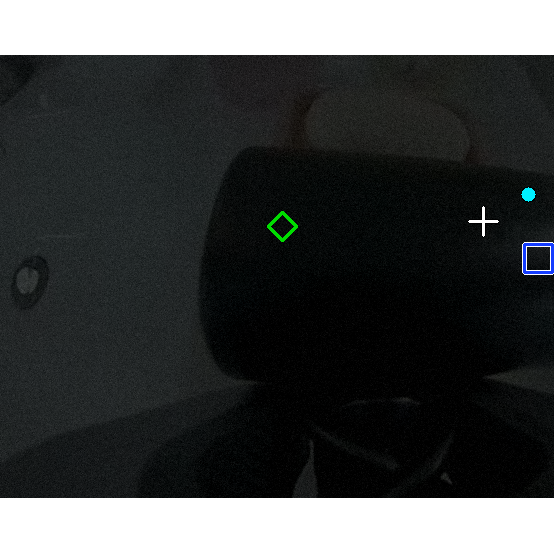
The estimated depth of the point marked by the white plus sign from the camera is 4.8cm.
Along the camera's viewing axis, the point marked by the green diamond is 5.9cm out.
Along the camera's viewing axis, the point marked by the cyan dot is 4.6cm out.
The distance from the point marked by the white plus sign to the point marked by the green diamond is 4.3cm.
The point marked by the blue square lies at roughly 4.5cm from the camera.
